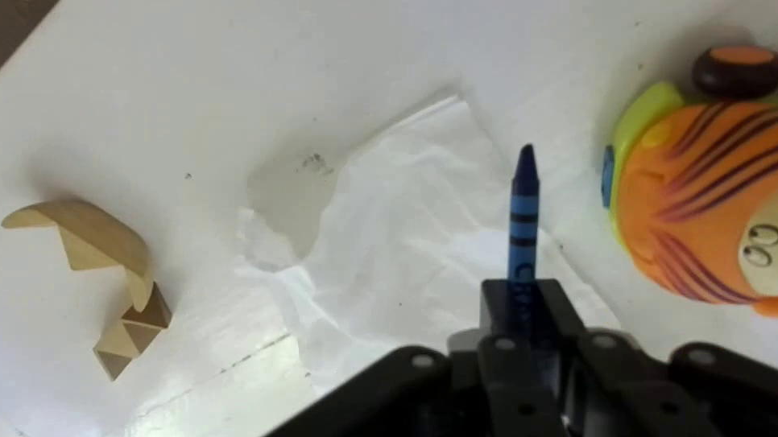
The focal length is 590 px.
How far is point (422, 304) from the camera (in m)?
0.279
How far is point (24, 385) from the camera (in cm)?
38.5
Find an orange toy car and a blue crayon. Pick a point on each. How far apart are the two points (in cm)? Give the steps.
Orange toy car: pixel (767, 188), depth: about 18.3 cm
Blue crayon: pixel (523, 183), depth: about 15.8 cm
Gap across the image: about 8.0 cm
Depth gap = 18.3 - 15.8 = 2.5 cm
Total distance = sqrt(gap across the image^2 + depth gap^2) = sqrt(8.0^2 + 2.5^2) = 8.4 cm
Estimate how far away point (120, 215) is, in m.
0.295
